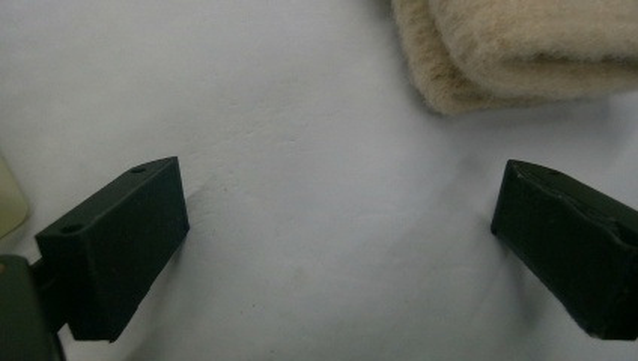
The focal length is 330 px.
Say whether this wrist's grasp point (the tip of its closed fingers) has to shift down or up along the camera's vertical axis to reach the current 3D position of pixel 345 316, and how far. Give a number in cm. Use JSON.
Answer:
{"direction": "down", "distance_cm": 3.4}

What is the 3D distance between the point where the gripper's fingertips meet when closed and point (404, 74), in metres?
0.05

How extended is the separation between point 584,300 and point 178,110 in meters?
0.12

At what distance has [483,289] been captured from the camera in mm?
91

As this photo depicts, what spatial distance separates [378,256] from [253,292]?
36 mm

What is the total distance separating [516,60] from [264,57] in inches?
3.31

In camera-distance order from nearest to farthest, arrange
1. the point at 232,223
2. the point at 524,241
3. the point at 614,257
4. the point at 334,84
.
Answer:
the point at 614,257
the point at 524,241
the point at 232,223
the point at 334,84

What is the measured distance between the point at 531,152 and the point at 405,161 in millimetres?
44

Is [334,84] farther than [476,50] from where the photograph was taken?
Yes

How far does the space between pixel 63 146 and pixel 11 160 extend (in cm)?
1.6

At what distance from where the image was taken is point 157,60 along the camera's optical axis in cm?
12.2

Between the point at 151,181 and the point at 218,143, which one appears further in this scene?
the point at 218,143

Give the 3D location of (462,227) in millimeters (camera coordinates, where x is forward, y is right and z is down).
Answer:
(98, 43, 14)

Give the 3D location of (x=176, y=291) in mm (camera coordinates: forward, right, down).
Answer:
(89, -39, 30)

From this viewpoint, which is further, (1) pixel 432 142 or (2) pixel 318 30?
(2) pixel 318 30

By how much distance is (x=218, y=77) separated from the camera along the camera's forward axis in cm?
12.0

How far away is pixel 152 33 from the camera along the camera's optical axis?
0.13 meters

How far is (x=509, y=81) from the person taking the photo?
88 mm

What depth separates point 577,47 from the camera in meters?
0.08

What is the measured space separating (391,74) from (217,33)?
0.07 meters

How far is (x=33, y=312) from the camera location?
0.155ft

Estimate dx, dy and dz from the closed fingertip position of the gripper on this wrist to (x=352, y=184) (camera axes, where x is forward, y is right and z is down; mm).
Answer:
(-8, 1, -1)

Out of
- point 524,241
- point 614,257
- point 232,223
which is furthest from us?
point 232,223

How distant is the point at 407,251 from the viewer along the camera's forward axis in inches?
3.73

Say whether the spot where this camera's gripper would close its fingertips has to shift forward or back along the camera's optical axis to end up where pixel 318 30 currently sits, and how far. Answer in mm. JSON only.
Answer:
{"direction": "forward", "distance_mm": 19}

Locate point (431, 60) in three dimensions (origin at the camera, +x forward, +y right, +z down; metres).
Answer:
(0.104, 0.036, -0.038)

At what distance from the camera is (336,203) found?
3.95 inches
